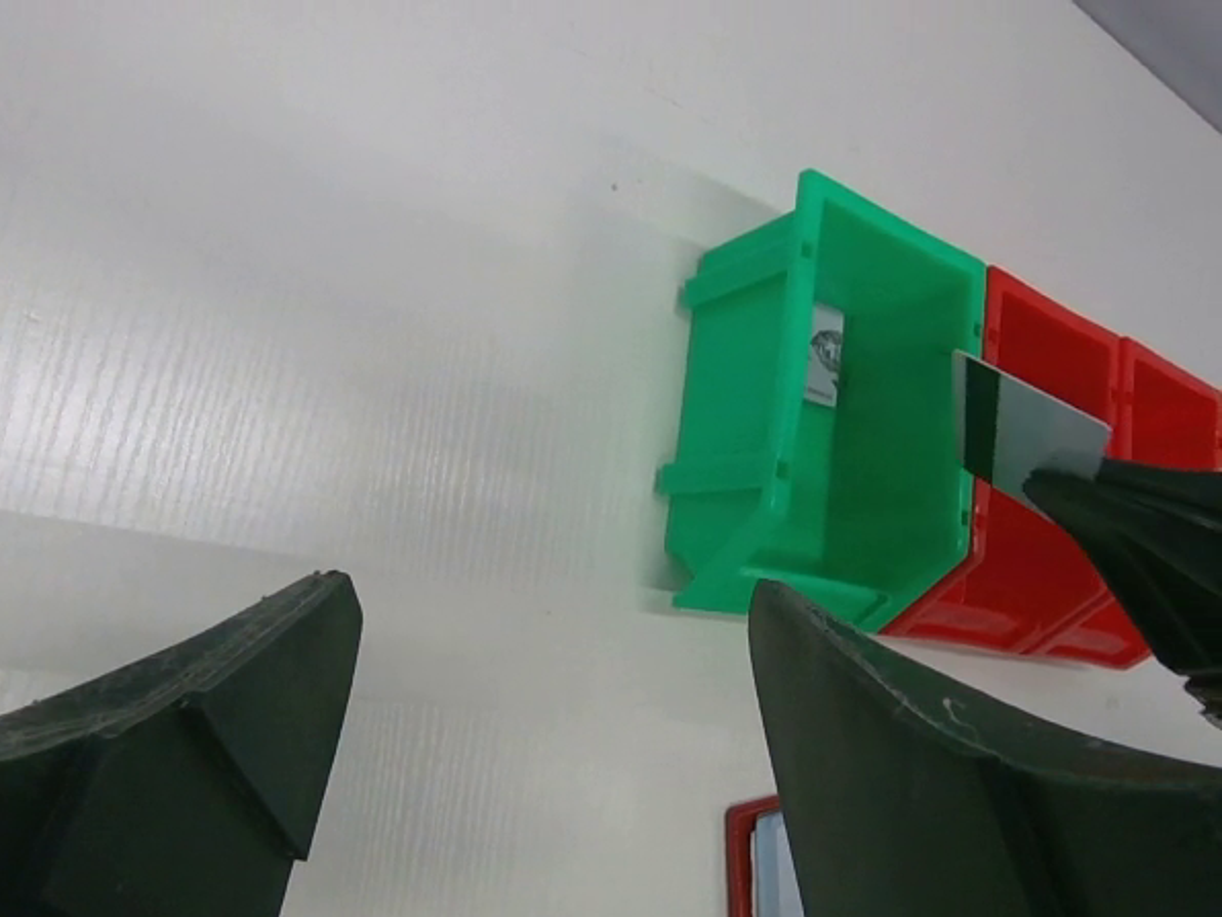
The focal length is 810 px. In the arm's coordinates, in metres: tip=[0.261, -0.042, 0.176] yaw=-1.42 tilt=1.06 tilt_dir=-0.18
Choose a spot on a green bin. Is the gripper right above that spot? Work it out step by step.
Green bin: pixel (833, 493)
Spot straight below the gripper: (336, 573)
Error right in the image ≈ 0.255 m
Error up in the image ≈ 0.043 m
Image right, in the arm's axes = (cos(yaw), sin(yaw)) = (cos(-1.42), sin(-1.42)) = (0.150, -0.989)
Image up, in the arm's axes = (-sin(yaw), cos(yaw)) = (0.989, 0.150)
Move = error right * image right + error up * image up = 0.255 * (0.150, -0.989) + 0.043 * (0.989, 0.150) = (0.081, -0.246) m
Target = tip + move = (0.261, -0.042) + (0.081, -0.246) = (0.342, -0.288) m
Distance to move = sqrt(0.081^2 + (-0.246)^2) = 0.259 m
Lined up (within 0.02 m)? 0.259 >= 0.02, so no
